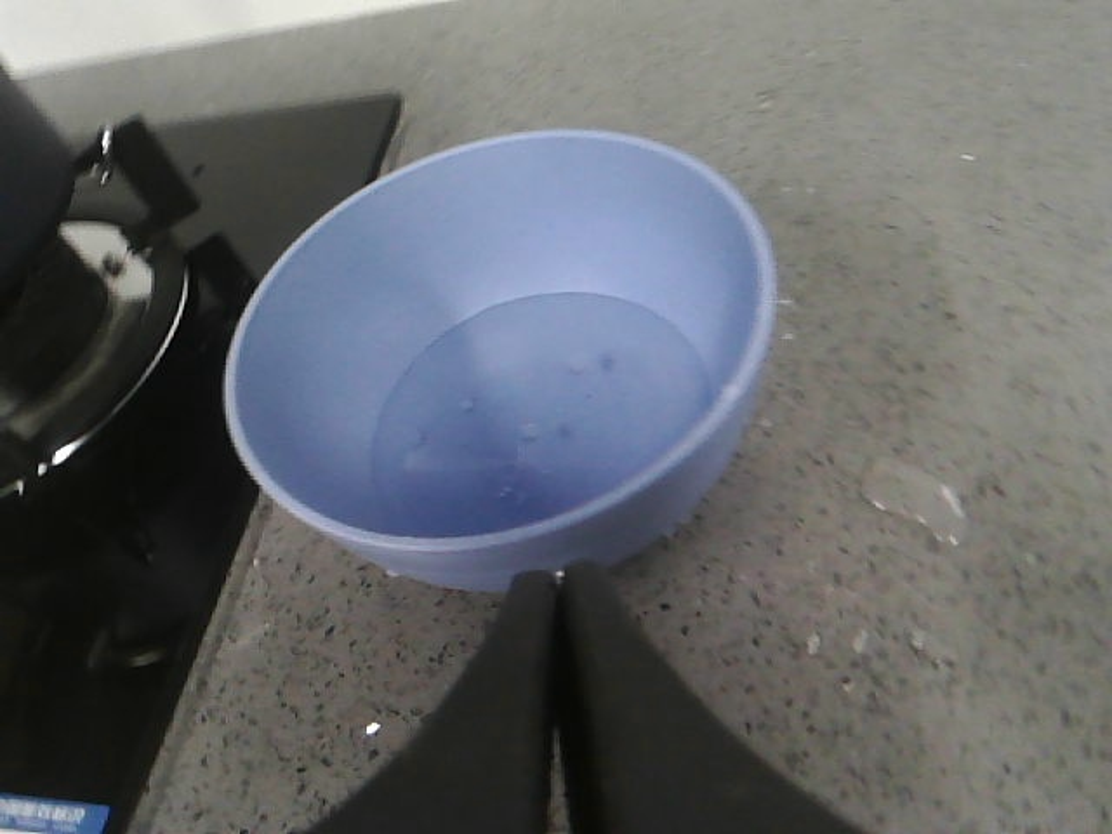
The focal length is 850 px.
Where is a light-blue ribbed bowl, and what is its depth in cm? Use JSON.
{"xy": [496, 369], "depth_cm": 29.3}
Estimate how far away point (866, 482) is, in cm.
25.0
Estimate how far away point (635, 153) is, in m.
0.258
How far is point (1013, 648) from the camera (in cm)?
21.4
